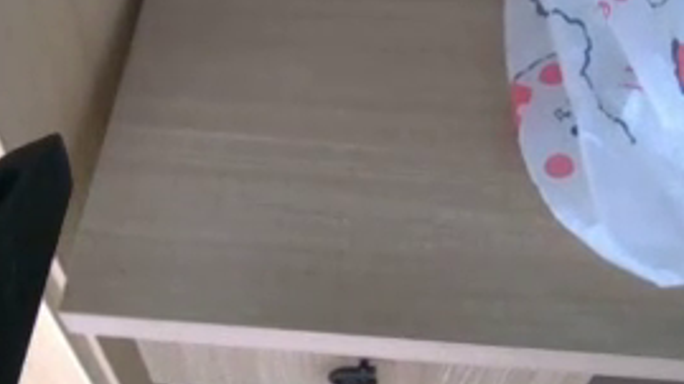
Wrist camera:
Comparing the point at (x=179, y=382) and the point at (x=34, y=102), the more distant object is the point at (x=179, y=382).
From the viewpoint of this photo, the point at (x=438, y=245) is 48.8 centimetres away.
In this image, the depth of the point at (x=90, y=69) is roughly 53.7 centimetres.
